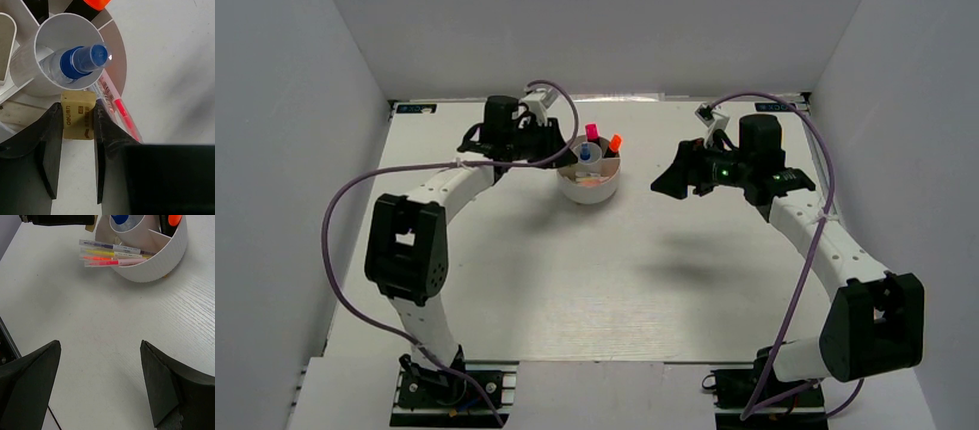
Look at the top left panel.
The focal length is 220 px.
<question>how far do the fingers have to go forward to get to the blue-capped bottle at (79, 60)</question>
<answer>Still 2.4 cm.</answer>
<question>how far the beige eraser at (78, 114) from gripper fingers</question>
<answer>Something like 0.9 cm.</answer>
